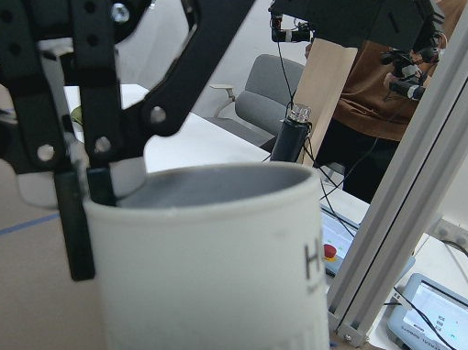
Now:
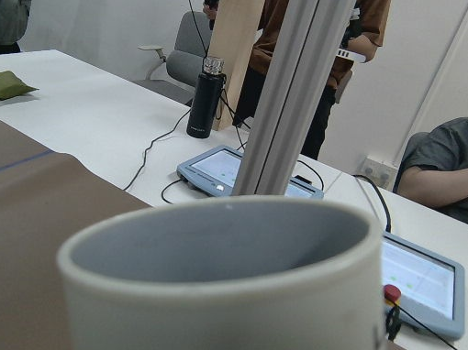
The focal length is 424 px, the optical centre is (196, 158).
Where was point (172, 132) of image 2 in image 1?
hidden
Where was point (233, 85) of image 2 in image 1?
[316, 134]
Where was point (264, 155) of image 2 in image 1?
[389, 223]
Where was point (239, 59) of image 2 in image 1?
[325, 108]
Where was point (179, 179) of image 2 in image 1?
hidden
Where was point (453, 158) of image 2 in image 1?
out of view
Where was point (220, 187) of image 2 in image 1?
hidden
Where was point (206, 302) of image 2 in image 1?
moved
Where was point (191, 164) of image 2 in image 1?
hidden
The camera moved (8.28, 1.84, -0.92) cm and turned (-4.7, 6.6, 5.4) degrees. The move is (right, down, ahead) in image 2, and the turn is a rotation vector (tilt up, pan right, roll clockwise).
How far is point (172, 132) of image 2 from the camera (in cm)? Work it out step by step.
In image 1: hidden, so can't triangulate
Estimated depth ~ 121.9 cm
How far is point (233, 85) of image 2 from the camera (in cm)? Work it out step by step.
In image 1: (316, 134)
Lens distortion: small
Corrected for the turn = (316, 134) rotated by (4.7, -6.6, -5.4) degrees = (261, 91)
Parallax in x = 261 - 233 = 28 px
Pixels from centre = 261 - 196 = 65 px
Depth = (focal length * move right - pixels from centre * move ahead) / parallax = (424 * 8.28 - 65 * (-0.92)) / 28 = (3510.72 - (-59.8)) / 28 = 3570.52 / 28 = 127.5 cm
